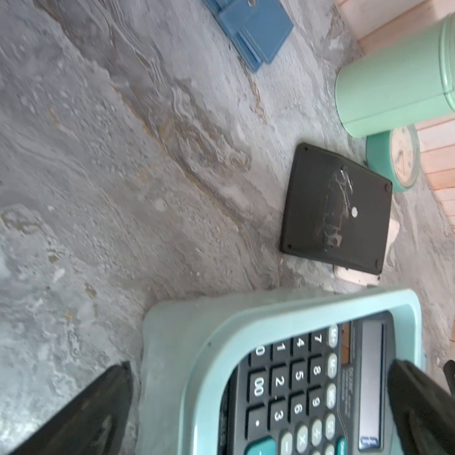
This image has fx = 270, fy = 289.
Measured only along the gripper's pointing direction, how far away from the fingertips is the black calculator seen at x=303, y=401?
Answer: 2.1 in
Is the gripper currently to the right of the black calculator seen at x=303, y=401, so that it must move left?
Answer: No
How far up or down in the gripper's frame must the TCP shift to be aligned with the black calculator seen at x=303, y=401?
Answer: Down 4.1 in
